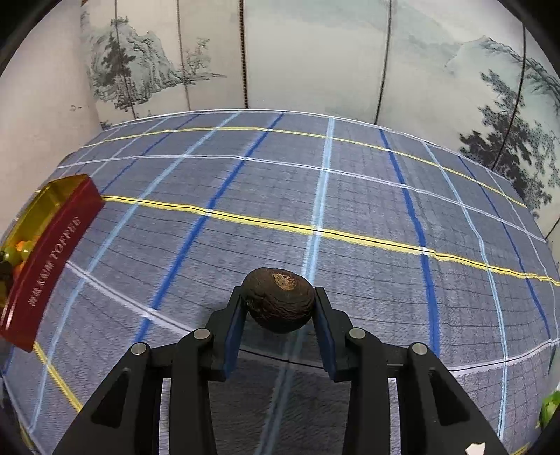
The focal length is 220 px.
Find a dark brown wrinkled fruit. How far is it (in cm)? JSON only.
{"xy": [279, 297], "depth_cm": 10.1}
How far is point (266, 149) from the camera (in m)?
0.287
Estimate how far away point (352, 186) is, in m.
0.230
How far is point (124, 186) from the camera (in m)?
0.246
